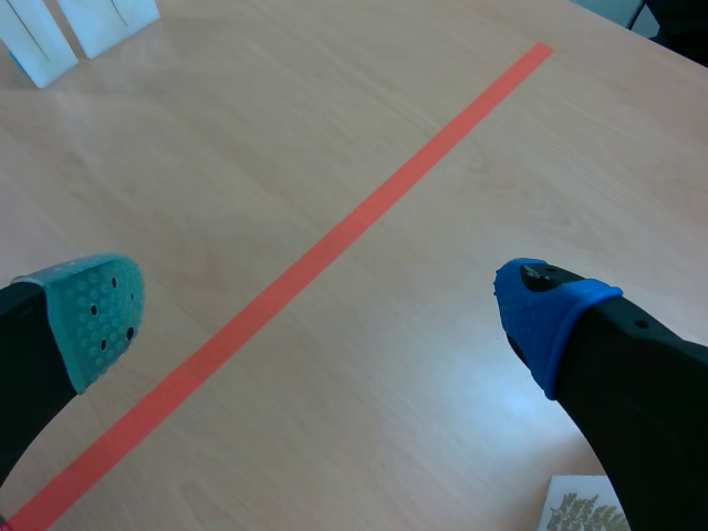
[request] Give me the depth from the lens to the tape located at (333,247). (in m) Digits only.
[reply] 0.341
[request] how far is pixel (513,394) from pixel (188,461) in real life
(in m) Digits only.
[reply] 0.218
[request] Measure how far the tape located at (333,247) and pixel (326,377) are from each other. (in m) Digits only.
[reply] 0.102
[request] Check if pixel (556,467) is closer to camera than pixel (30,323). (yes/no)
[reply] no
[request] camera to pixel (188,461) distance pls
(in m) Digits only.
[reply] 0.267
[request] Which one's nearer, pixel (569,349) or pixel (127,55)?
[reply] pixel (569,349)
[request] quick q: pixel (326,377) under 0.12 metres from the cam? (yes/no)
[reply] no
